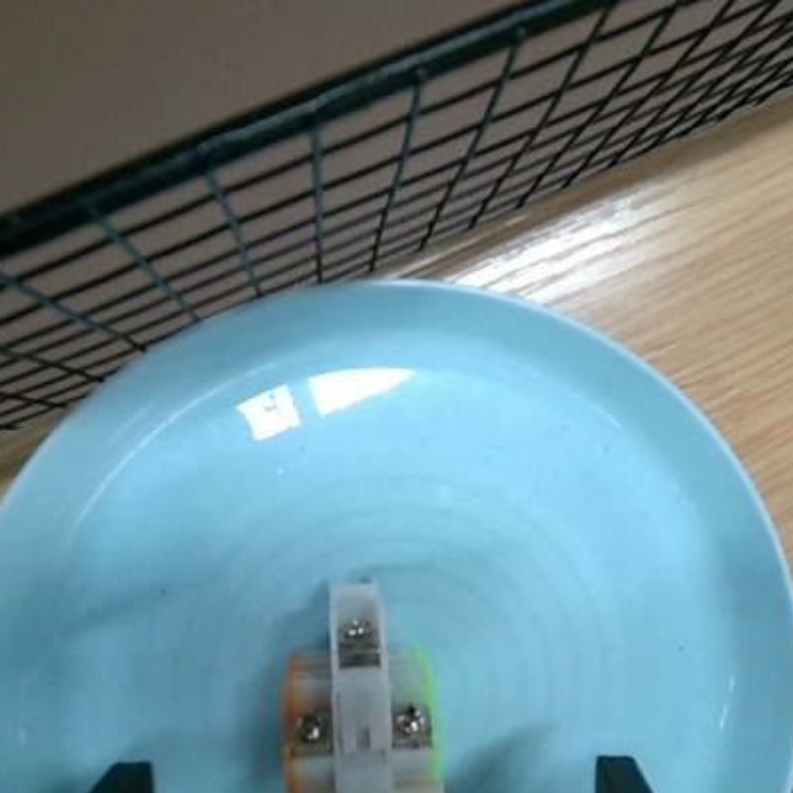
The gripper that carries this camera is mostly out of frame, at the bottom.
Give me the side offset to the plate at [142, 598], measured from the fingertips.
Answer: 5.3 centimeters left
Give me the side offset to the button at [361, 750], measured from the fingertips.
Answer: 0.2 centimeters left
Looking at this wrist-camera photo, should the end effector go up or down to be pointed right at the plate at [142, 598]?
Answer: Up
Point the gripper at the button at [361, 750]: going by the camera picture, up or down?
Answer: Up
